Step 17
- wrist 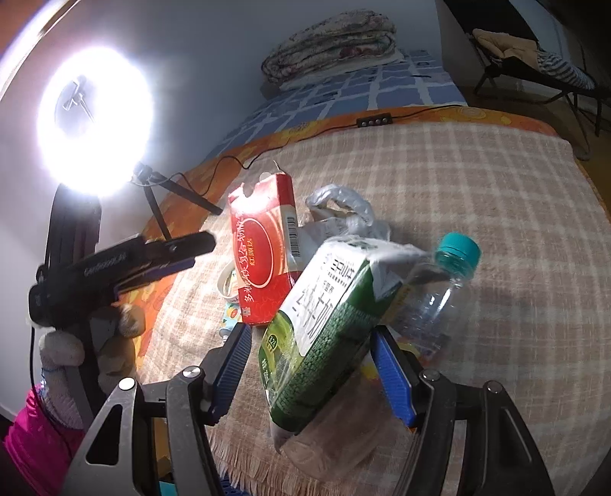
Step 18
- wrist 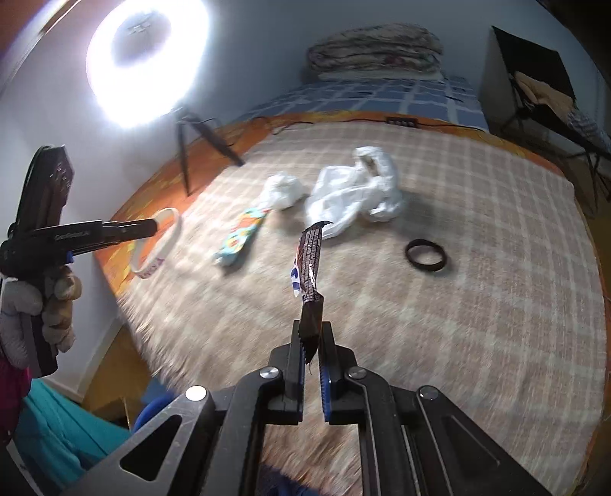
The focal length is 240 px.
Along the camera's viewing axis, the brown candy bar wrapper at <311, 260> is 5 inches out.
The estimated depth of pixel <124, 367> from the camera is 23 inches.
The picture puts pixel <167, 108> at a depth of 12 inches.
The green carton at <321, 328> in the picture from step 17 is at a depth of 4 inches.
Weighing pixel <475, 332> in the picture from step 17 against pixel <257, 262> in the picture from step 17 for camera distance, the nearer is pixel <475, 332> in the picture from step 17.
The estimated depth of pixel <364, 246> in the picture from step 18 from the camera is 9 inches.
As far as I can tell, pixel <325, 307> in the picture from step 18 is 8 inches from the camera.
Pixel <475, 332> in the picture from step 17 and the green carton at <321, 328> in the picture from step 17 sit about 5 inches from each other.
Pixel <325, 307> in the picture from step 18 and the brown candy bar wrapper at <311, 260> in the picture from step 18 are 4 inches apart.
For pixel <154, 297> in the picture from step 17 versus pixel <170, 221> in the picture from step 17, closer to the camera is pixel <154, 297> in the picture from step 17.
